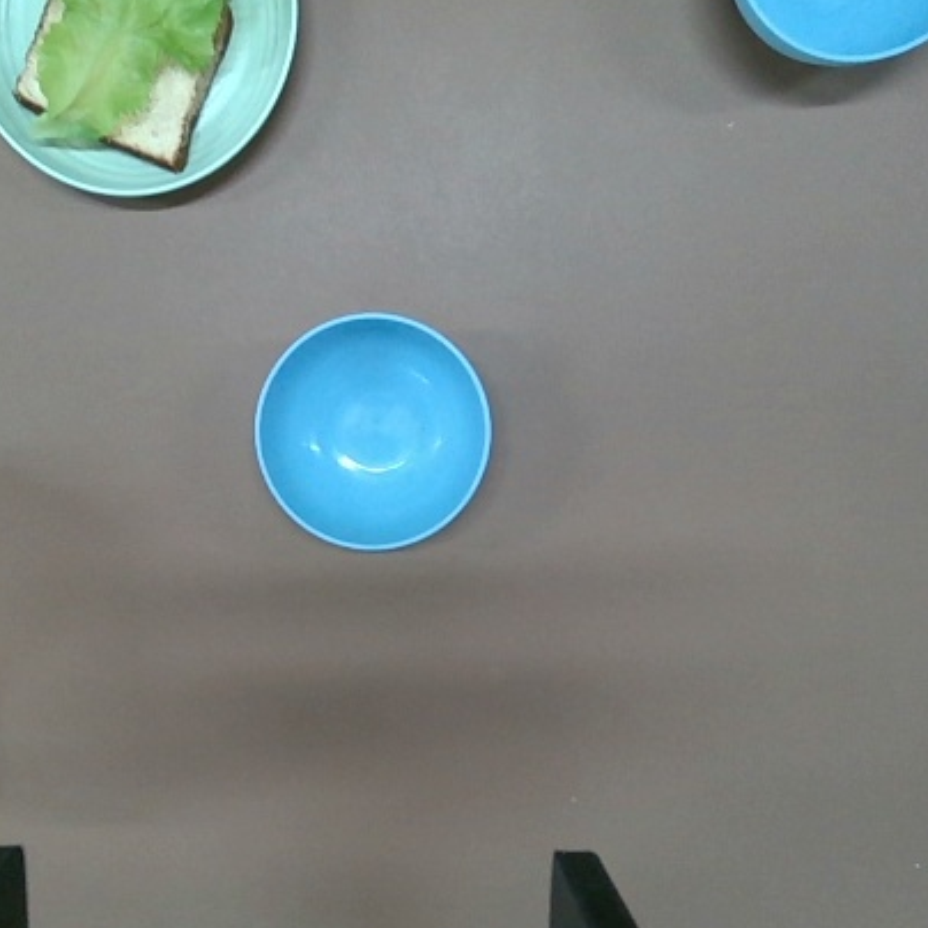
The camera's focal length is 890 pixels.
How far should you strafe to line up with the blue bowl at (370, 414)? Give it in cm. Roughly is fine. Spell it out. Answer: two centimetres right
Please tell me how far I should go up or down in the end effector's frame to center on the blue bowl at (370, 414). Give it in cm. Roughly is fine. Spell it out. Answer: ten centimetres up
